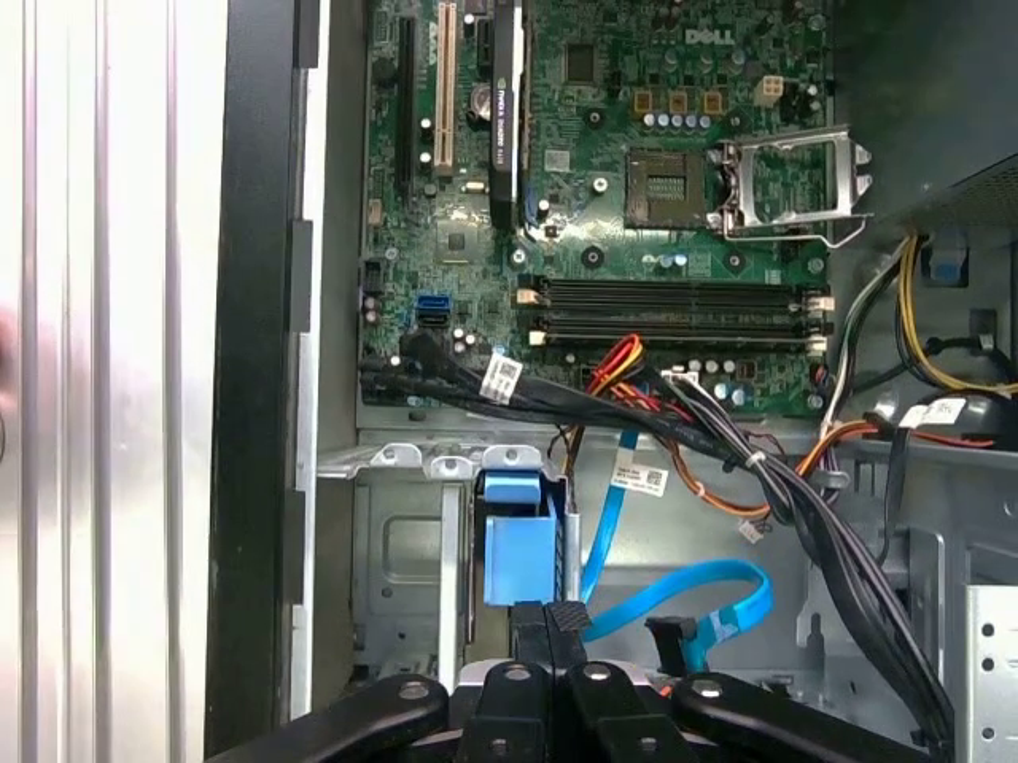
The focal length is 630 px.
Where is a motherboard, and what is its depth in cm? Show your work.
Position in the image: (552, 139)
Endpoints: (365, 209), (821, 209)
Span in the image = 821 - 365 = 456 px
True span: about 24.0 cm
Distance = focal length * true span / span in the image = 630 * 24.0 / 456 = 33.2 cm
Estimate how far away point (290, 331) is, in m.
0.175
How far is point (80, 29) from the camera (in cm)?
34.8
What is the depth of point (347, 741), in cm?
9.4
